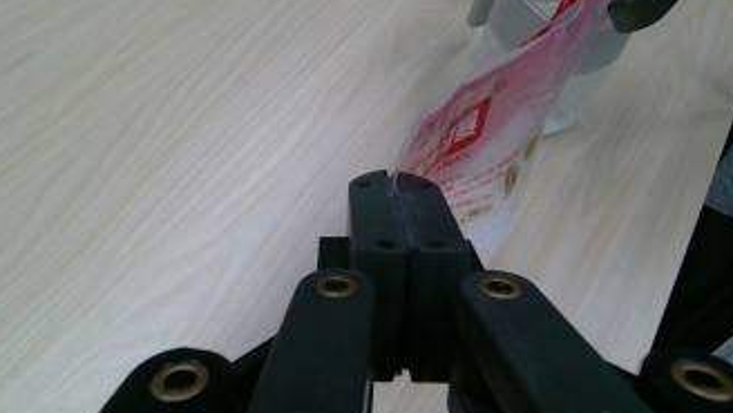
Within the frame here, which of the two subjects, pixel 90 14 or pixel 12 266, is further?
pixel 90 14

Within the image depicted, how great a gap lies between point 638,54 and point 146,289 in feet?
1.370

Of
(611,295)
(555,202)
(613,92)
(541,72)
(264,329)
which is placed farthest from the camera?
(613,92)

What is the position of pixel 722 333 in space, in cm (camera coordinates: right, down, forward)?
(26.8, 9.6, 36.5)

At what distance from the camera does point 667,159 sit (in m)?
0.353

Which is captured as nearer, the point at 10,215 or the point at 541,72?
the point at 541,72

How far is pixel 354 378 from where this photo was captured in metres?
0.057

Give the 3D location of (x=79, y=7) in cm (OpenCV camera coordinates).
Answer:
(-24.6, -17.0, 41.0)

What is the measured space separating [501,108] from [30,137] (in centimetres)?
34.2

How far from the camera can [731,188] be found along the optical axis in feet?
3.698

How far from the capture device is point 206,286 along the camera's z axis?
0.943 feet

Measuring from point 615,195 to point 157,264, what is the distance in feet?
0.999

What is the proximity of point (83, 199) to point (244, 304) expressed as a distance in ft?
0.436

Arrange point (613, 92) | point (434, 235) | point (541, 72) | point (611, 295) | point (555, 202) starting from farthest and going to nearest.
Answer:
point (613, 92) → point (555, 202) → point (611, 295) → point (541, 72) → point (434, 235)

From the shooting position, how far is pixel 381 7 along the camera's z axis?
42.8 cm

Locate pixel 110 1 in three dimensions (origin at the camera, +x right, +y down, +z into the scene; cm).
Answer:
(-22.2, -17.8, 41.6)

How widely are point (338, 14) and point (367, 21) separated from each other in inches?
1.03

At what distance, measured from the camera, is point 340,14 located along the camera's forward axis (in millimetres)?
421

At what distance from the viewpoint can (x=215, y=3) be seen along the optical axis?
1.383 feet

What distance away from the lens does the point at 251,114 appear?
1.172 ft

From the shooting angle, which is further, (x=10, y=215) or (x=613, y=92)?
(x=613, y=92)

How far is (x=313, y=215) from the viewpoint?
1.038 feet

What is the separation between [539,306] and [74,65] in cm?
41.6
